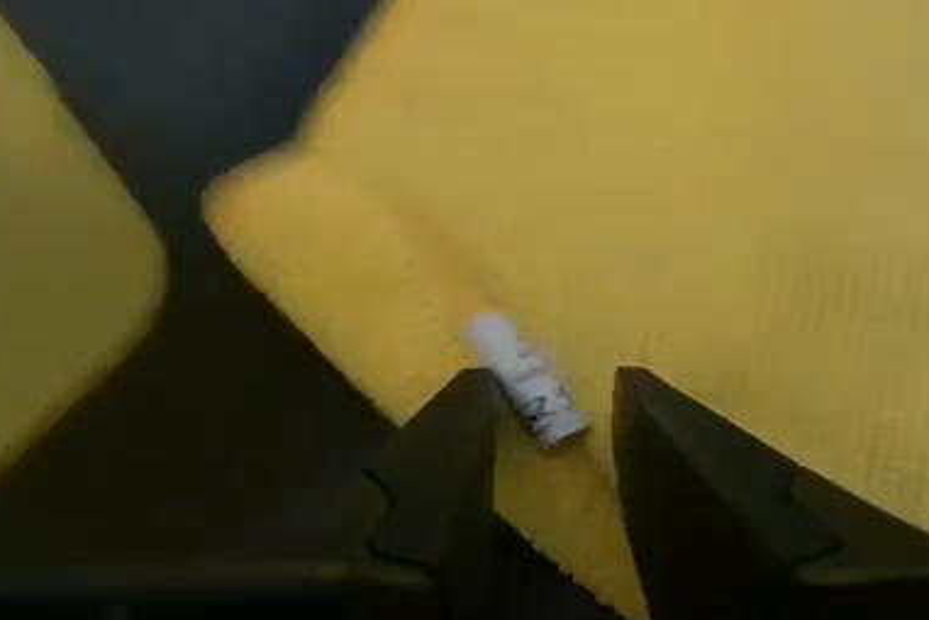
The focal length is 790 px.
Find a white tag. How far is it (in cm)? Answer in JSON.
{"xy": [527, 382], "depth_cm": 11.8}
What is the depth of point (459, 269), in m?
0.133
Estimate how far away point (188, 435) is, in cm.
12.9
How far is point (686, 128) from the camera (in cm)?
13.8
